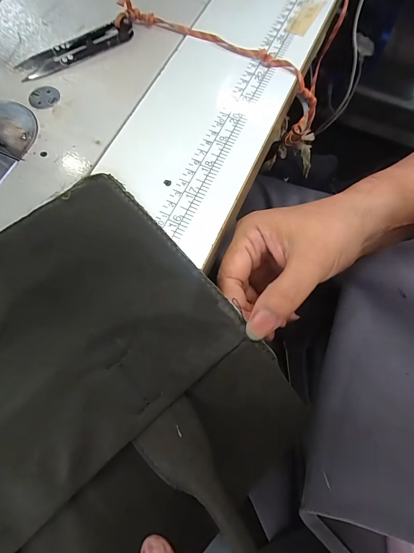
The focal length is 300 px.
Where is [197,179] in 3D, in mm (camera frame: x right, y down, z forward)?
(-7, -70, 215)

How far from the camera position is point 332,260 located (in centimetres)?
18.2

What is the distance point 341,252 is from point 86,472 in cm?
18.5

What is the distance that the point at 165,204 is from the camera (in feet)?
0.68

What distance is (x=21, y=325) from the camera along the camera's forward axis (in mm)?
174

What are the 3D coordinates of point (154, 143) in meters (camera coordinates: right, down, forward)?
(-0.040, -0.101, 0.225)

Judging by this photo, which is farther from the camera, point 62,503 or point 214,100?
point 214,100

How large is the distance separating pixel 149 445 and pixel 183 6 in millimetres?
443

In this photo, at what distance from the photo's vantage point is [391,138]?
2.971 feet

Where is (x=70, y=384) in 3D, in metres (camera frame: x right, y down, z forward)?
(-0.074, 0.058, 0.160)

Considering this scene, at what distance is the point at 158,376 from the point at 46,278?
0.09 metres

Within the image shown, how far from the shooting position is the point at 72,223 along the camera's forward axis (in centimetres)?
19.6

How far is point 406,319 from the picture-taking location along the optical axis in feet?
0.50

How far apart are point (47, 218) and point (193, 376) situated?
0.462 feet

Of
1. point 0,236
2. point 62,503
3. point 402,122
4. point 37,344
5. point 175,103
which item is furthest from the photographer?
point 402,122

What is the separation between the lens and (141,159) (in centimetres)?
22.1

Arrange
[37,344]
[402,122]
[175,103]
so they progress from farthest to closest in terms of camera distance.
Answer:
[402,122] → [175,103] → [37,344]

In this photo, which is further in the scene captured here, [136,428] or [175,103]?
[175,103]

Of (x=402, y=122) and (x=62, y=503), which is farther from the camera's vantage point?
(x=402, y=122)

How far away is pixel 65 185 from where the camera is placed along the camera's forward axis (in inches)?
8.23

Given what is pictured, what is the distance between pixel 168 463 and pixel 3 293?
0.455 ft

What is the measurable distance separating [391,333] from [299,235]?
0.07 m

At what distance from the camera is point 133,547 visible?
144 millimetres
